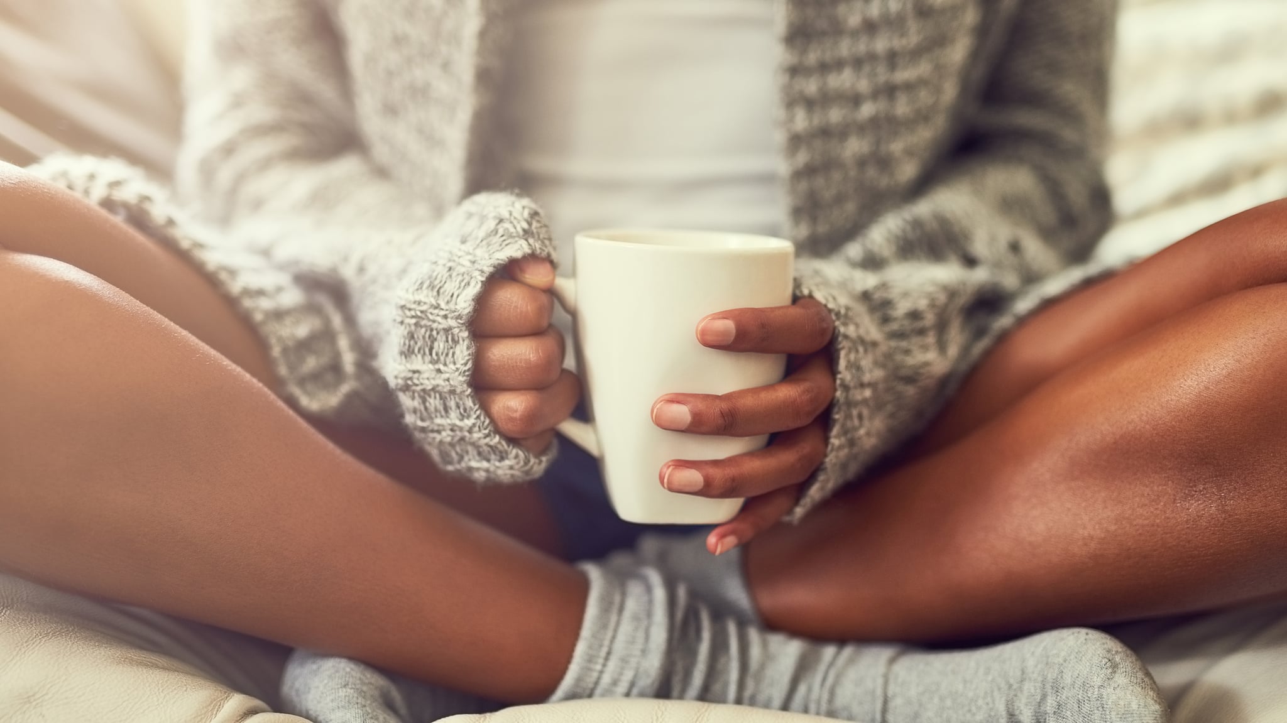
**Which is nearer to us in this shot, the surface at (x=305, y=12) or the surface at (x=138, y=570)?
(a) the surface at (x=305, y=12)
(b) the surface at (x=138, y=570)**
(b)

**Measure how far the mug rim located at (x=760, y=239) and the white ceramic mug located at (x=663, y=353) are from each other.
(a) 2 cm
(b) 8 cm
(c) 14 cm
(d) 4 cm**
(b)

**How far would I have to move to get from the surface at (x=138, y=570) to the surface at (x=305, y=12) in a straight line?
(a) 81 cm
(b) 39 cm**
(b)

